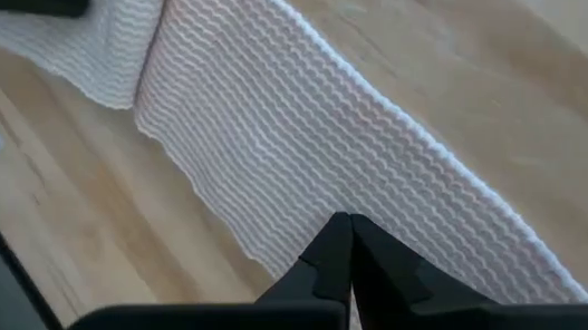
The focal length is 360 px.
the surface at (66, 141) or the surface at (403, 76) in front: the surface at (403, 76)
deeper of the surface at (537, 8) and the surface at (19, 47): the surface at (19, 47)
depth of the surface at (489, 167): 87 millimetres
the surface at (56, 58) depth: 148 millimetres
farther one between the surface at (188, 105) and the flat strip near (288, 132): the surface at (188, 105)
